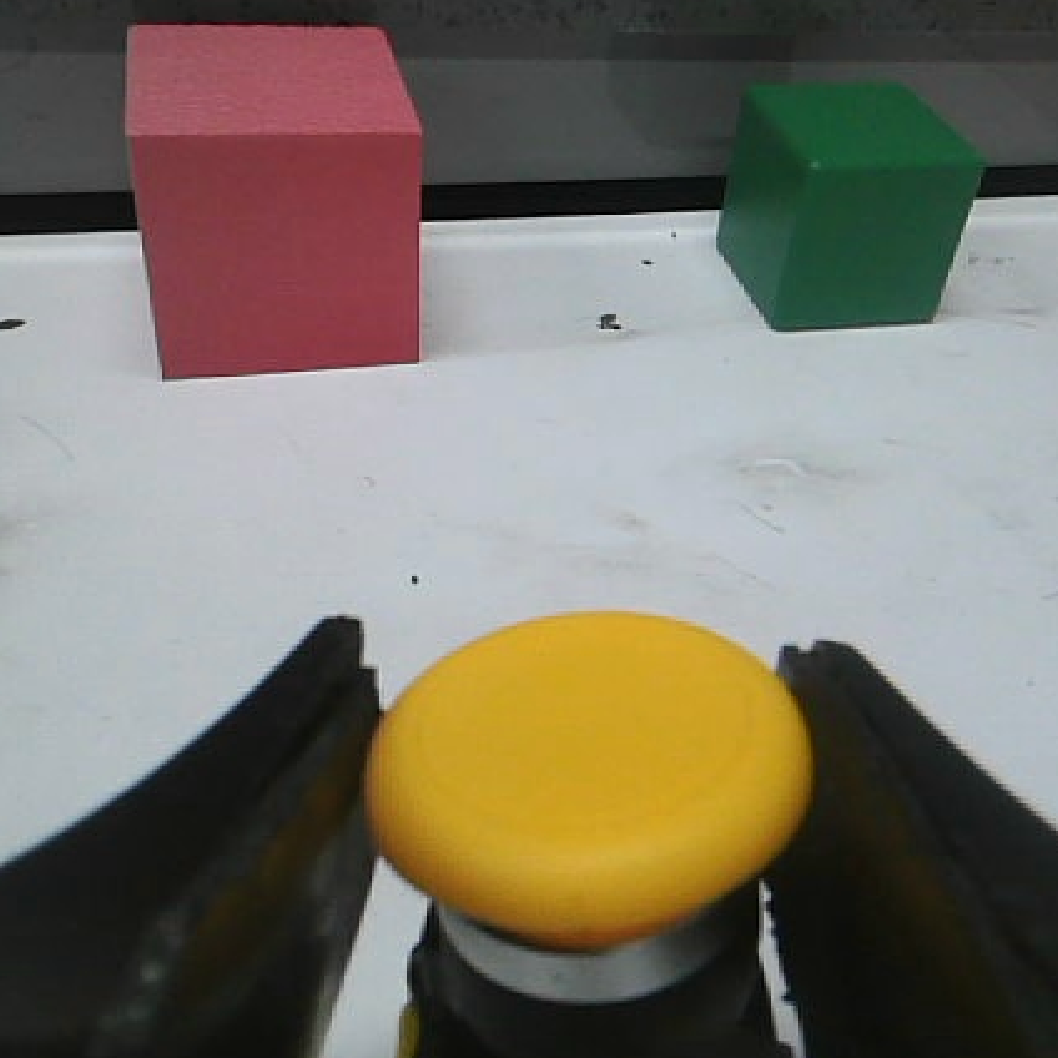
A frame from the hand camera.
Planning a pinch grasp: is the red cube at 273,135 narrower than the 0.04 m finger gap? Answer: nope
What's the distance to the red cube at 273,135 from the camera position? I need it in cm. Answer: about 25.1 cm
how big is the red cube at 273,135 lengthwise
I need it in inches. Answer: about 3.2 in
